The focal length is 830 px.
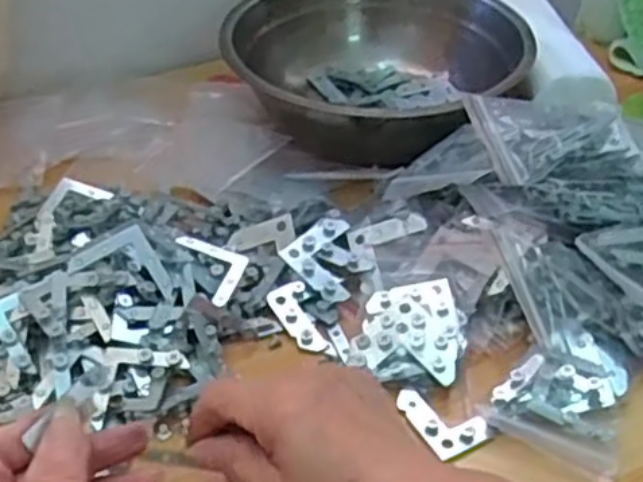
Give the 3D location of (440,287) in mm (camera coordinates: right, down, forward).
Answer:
(65, 25, 448)

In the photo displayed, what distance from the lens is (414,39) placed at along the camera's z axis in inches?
26.24

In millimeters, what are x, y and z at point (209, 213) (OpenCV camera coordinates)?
(-69, -17, 514)

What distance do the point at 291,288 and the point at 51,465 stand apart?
0.665 feet

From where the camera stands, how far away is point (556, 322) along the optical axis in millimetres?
412

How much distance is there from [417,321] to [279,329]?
0.248 feet

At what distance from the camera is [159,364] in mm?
413

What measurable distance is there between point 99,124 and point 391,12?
0.821 ft

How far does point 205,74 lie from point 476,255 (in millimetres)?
317

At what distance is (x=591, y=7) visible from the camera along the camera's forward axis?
71.0cm

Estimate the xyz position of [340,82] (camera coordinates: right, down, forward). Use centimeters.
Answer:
(1.5, -12.5, 65.7)

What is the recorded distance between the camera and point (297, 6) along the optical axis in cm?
64.6

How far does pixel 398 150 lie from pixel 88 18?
0.261m

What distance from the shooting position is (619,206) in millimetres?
455

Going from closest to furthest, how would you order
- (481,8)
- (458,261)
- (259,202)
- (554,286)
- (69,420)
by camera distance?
(69,420)
(554,286)
(458,261)
(259,202)
(481,8)

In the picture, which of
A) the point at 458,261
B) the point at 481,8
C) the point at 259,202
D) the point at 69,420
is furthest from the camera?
the point at 481,8

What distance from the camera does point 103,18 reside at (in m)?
0.638

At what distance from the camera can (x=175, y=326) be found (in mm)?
432

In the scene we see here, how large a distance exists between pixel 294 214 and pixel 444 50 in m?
0.222

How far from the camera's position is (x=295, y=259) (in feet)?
1.549

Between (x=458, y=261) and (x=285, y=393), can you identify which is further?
(x=458, y=261)

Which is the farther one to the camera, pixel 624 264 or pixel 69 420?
pixel 624 264

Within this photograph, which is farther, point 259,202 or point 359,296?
point 259,202
